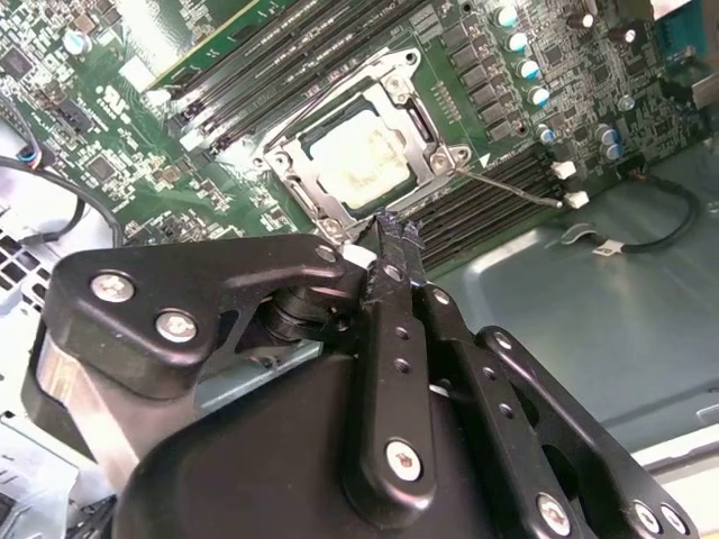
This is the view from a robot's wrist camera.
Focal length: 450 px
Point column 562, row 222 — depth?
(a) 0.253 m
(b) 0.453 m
(a) 0.253 m
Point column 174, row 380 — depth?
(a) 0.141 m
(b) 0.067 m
(b) 0.067 m
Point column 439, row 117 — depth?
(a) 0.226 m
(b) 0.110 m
(a) 0.226 m
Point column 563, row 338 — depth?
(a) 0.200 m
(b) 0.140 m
(a) 0.200 m
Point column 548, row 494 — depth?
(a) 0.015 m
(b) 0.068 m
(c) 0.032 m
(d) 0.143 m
(b) 0.068 m
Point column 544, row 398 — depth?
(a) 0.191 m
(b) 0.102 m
(b) 0.102 m
